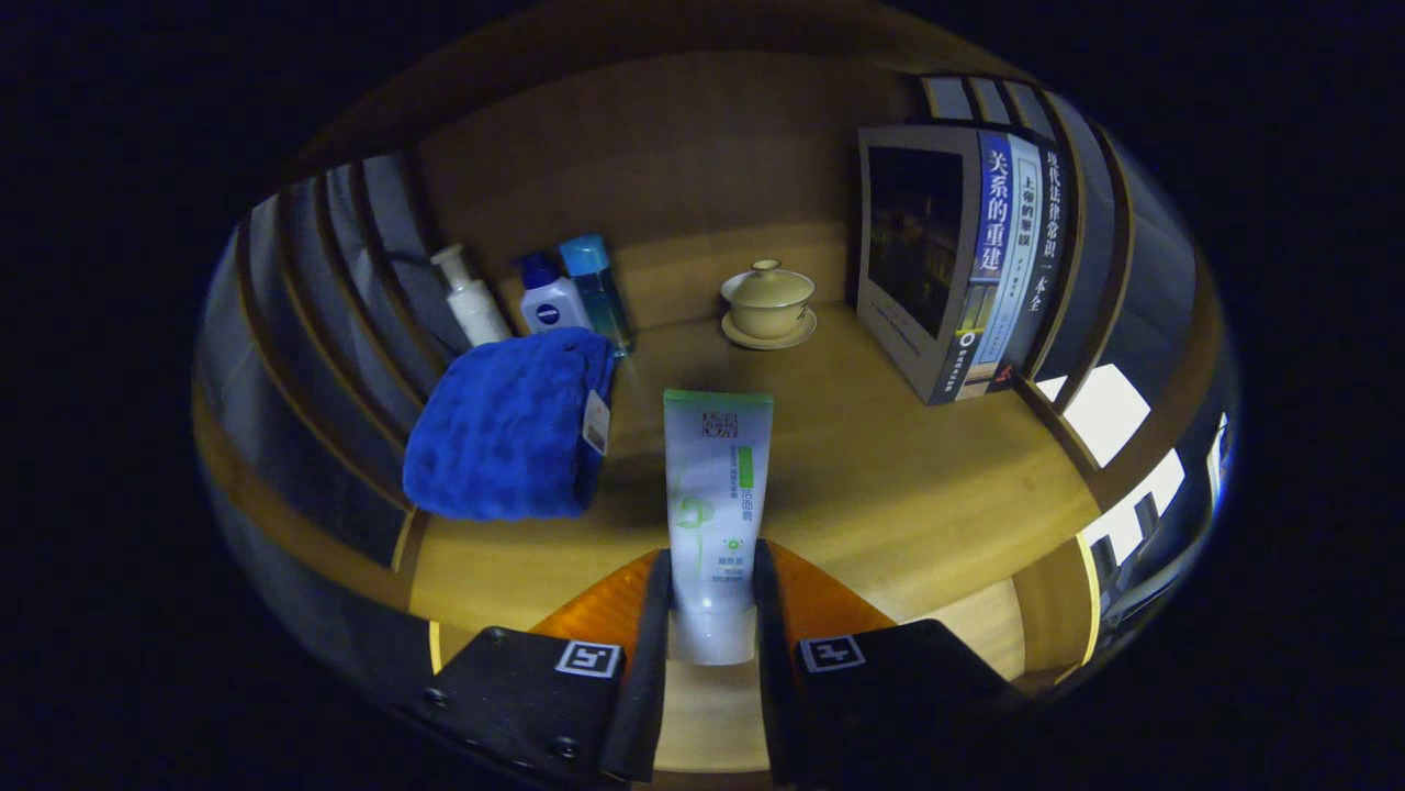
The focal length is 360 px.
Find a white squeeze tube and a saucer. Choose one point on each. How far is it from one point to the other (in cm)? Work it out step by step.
White squeeze tube: at (717, 516), depth ≈ 11.9 cm
Saucer: at (768, 343), depth ≈ 33.1 cm
Gap in the image plane ≈ 12.5 cm
Depth gap = 33.1 - 11.9 = 21.2 cm
Total distance = √(gap in the image plane² + depth gap²) = √(12.5² + 21.2²) = 24.6 cm
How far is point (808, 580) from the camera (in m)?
0.103
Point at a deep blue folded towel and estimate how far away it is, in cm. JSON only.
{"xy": [505, 422], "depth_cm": 23.2}
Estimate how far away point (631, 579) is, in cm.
11.0
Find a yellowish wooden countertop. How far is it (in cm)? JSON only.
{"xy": [878, 483], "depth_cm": 22.4}
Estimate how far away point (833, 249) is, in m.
0.352
